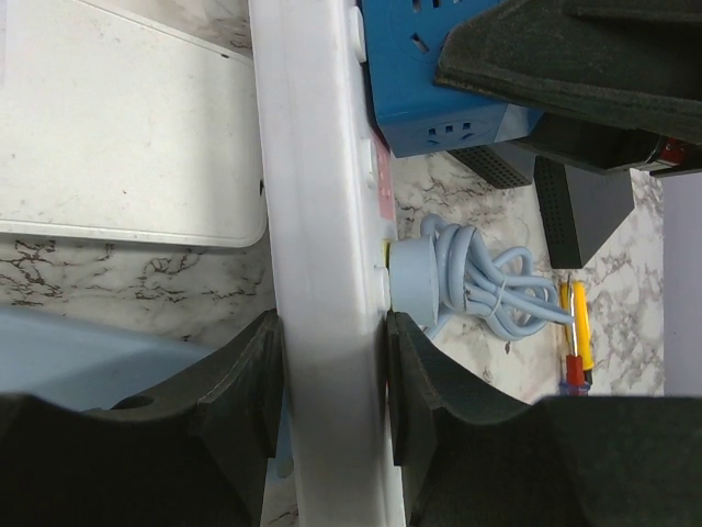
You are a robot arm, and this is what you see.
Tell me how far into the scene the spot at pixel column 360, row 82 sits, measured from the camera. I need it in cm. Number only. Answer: 13.6
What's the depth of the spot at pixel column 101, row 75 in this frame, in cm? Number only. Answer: 12.3
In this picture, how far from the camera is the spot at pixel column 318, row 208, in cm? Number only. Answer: 12.7
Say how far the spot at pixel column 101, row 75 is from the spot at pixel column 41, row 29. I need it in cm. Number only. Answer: 1.6
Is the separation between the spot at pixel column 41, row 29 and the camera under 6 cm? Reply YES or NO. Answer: NO
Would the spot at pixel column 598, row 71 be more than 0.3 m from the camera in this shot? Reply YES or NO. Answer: NO
